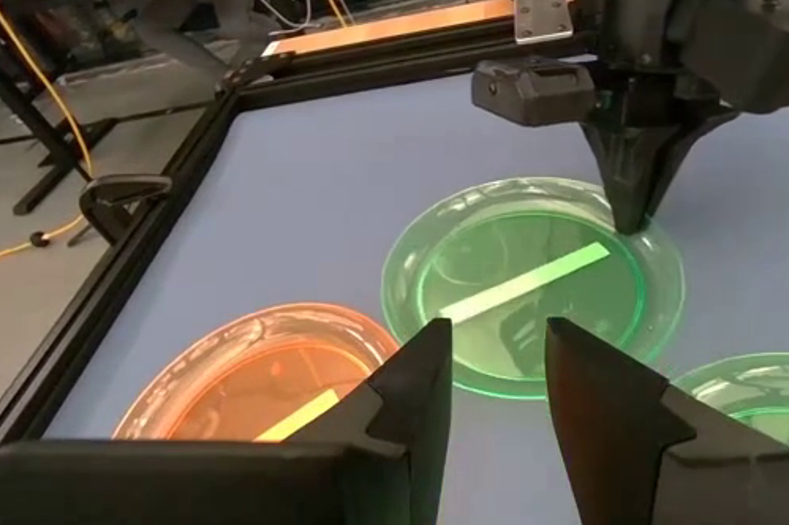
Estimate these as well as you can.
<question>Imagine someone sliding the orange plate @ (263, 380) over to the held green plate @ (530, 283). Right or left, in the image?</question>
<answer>right</answer>
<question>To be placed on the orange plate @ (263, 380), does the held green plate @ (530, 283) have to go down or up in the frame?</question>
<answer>down</answer>
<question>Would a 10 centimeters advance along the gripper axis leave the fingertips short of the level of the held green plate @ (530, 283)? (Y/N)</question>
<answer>Y</answer>
